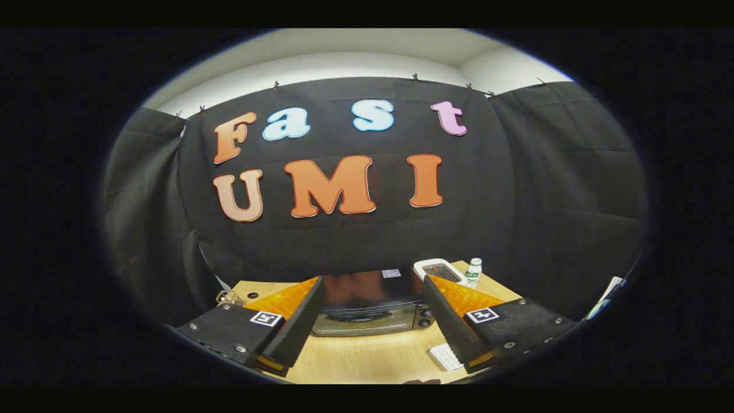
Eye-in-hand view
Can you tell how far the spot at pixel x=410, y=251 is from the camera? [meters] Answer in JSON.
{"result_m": 0.862}
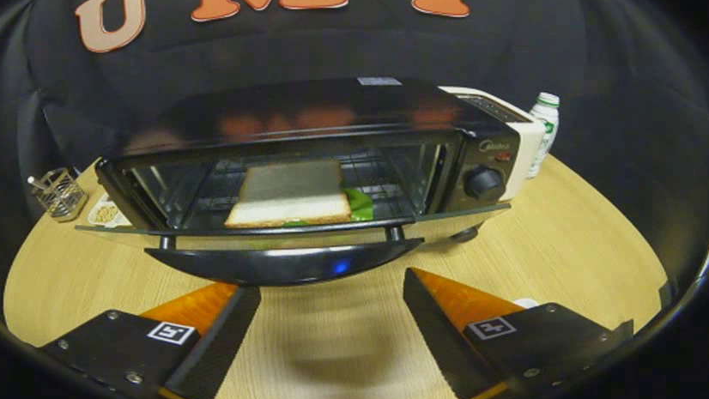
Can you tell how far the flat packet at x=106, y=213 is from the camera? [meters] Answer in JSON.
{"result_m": 0.374}
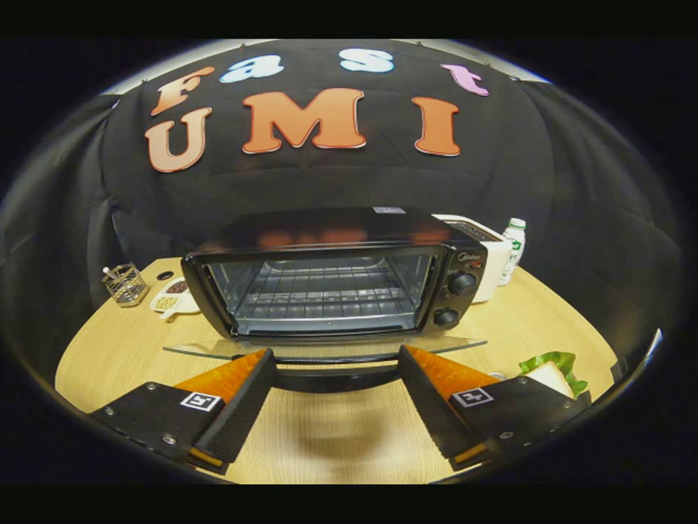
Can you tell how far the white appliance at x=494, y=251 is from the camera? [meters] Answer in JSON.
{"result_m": 0.364}
